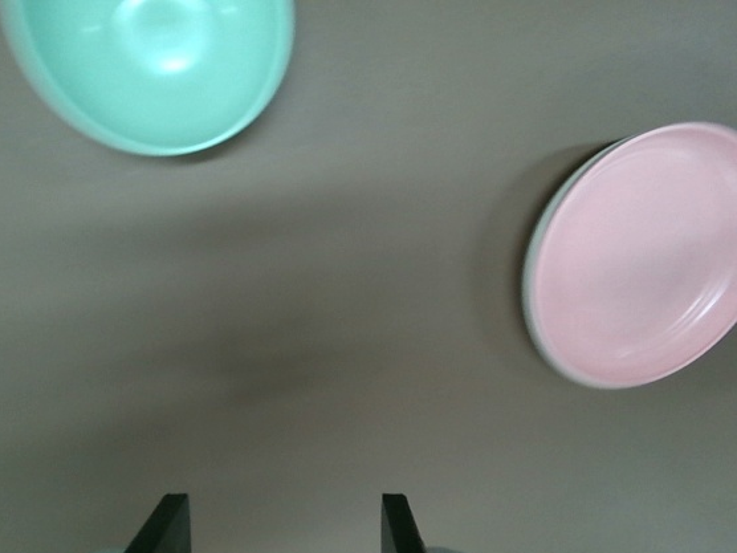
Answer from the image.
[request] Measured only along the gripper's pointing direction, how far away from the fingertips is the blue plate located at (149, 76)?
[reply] 15.4 cm
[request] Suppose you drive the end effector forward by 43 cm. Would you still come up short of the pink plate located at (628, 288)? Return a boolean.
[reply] false
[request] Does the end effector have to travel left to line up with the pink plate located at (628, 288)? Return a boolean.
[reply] false
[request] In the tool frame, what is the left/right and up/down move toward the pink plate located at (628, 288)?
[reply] 25.6 cm right, 6.9 cm up
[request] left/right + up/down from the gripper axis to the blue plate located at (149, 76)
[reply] 8.9 cm left, 19.6 cm up
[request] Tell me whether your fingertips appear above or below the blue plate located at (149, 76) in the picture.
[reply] below
